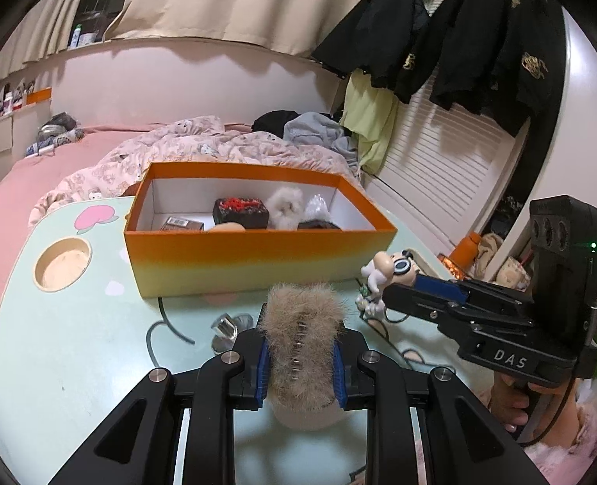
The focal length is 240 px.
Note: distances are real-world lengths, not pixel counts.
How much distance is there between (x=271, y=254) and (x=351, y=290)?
10.7 centimetres

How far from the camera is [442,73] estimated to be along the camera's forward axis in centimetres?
55.9

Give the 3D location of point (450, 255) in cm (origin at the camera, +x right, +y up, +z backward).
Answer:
(51.4, -4.1, -69.5)

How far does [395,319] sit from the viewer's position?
0.747 ft

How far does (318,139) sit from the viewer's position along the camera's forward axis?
1.202 meters

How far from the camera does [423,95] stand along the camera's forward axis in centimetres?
79.5

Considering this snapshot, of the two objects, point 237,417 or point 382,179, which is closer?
point 237,417

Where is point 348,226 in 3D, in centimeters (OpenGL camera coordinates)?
(6.5, 2.1, -30.5)

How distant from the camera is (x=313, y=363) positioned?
3.32 inches

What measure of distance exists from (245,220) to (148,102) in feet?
4.368

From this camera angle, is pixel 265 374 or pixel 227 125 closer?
pixel 265 374

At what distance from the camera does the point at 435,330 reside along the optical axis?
22.6 centimetres

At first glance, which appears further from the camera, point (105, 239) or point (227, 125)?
point (227, 125)

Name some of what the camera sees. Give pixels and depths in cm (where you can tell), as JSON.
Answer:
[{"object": "brown furry hair clip", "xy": [299, 321], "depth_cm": 8.8}, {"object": "mint-green table", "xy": [65, 341]}, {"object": "orange box", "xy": [260, 263], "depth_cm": 18.6}, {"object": "white fluffy ball", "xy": [285, 206], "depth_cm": 27.7}]

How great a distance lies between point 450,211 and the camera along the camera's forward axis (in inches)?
29.70

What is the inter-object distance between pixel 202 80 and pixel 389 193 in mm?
1176

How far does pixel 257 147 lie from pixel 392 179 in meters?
0.633

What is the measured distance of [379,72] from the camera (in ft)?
2.375
